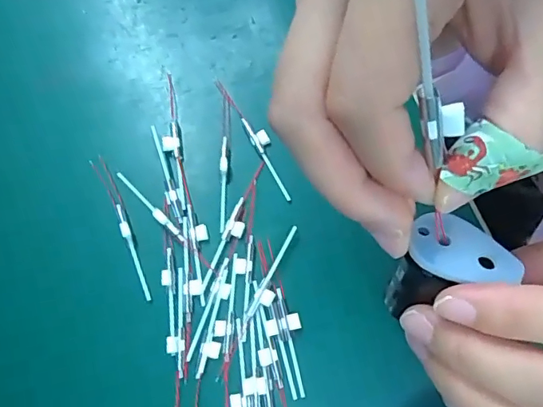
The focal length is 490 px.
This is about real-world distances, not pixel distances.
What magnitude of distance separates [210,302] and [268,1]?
204mm

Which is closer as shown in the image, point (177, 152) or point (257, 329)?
point (257, 329)

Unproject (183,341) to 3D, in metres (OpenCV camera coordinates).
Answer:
(-0.049, 0.077, 0.275)

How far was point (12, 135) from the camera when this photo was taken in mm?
328

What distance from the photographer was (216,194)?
30.0 centimetres

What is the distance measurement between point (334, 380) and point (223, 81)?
19.5 centimetres

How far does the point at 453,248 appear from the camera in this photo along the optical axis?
0.149 metres

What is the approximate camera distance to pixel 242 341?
27.3 cm

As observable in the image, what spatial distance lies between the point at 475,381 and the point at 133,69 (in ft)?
0.902

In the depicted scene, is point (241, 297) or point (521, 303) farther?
point (241, 297)

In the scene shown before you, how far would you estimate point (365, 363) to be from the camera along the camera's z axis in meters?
0.269

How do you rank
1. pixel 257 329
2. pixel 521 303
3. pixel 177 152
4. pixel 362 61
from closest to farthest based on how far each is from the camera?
pixel 362 61, pixel 521 303, pixel 257 329, pixel 177 152

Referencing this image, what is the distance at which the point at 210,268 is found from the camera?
0.919 feet

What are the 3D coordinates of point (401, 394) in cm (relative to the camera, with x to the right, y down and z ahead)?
(7.2, 10.6, 26.5)

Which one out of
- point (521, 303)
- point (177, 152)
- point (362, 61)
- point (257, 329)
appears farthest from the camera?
point (177, 152)

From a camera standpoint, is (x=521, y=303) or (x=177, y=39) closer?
(x=521, y=303)

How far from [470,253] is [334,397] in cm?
15.2

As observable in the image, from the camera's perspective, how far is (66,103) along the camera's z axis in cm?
32.3

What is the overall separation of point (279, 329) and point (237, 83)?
0.156m

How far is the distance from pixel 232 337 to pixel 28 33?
0.240 meters

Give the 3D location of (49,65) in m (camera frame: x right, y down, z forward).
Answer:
(-0.143, -0.089, 0.325)

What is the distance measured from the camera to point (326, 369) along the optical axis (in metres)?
0.269

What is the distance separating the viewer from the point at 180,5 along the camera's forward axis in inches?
13.19
